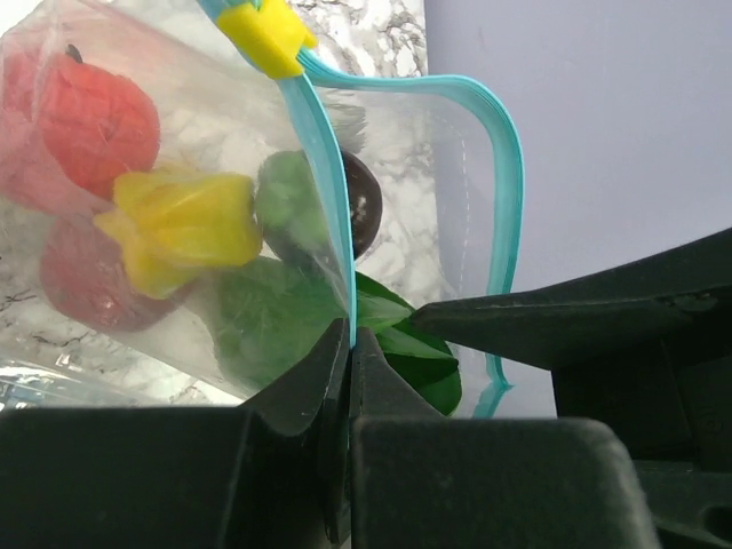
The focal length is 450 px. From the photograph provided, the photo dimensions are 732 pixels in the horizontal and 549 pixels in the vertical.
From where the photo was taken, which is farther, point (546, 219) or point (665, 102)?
point (546, 219)

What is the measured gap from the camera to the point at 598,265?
0.665 meters

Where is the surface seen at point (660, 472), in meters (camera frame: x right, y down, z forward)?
(0.079, 0.052, 0.120)

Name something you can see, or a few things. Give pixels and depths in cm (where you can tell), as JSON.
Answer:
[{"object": "yellow slider", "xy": [265, 34]}, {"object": "yellow fruit", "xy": [183, 229], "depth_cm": 20.8}]

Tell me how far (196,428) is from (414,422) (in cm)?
1.6

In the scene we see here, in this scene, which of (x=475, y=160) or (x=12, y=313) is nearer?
(x=12, y=313)

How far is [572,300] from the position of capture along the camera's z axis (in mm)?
150

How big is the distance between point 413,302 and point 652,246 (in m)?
0.346

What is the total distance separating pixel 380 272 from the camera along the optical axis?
0.603 metres

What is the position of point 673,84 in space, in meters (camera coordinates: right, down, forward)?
(0.380, -0.245, 0.553)

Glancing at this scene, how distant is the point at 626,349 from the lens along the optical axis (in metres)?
0.171

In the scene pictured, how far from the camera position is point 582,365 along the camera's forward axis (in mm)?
185

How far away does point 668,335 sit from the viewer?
0.161m

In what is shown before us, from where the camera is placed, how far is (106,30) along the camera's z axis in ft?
0.966

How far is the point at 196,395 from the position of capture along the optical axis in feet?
1.214

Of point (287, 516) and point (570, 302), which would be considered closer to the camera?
point (287, 516)

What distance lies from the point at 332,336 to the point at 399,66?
0.567 m

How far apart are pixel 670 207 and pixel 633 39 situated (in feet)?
0.727
